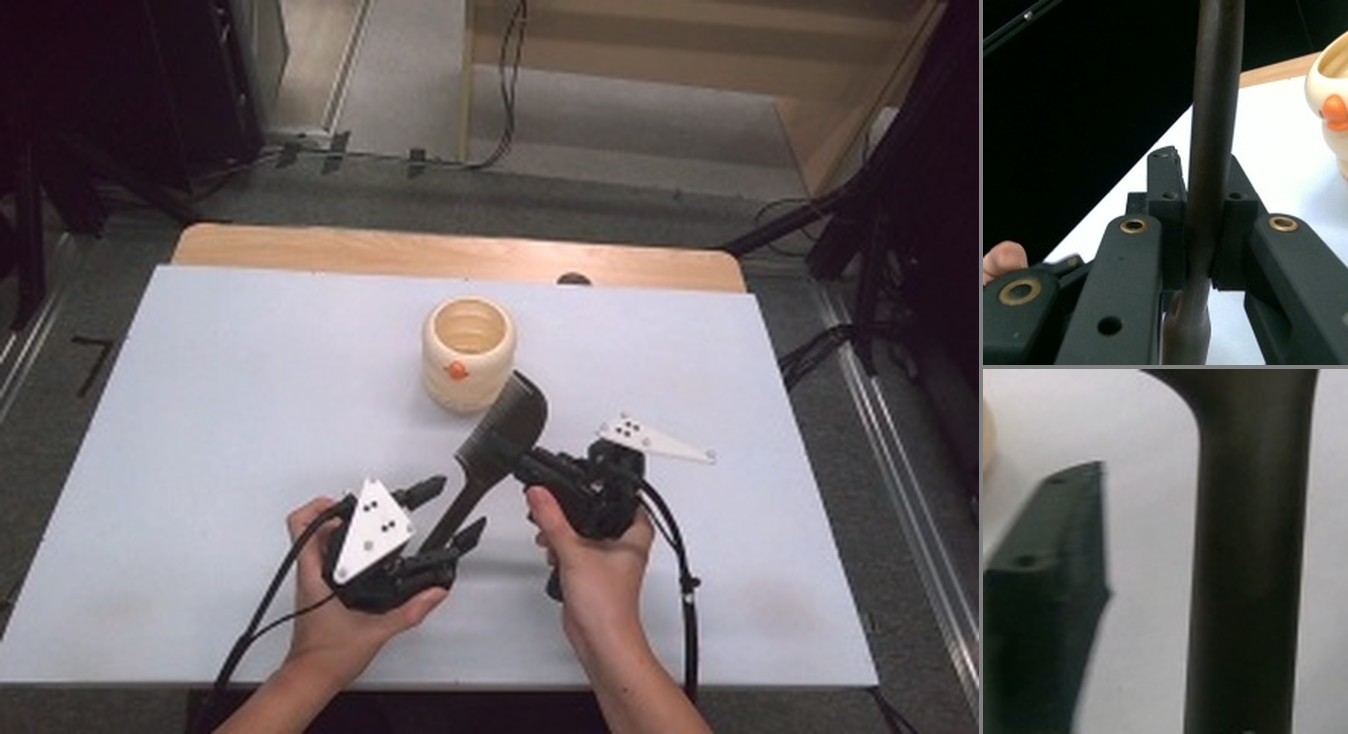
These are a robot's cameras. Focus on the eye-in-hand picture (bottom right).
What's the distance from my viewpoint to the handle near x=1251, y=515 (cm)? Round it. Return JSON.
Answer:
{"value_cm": 8}
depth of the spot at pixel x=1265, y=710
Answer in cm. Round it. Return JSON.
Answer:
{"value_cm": 9}
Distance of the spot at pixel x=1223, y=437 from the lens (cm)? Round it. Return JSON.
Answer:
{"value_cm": 8}
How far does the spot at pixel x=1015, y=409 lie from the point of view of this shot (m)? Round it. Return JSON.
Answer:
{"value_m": 0.32}
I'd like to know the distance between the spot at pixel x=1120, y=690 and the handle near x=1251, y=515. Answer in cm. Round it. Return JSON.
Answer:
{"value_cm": 12}
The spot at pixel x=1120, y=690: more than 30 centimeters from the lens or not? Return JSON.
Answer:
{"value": false}
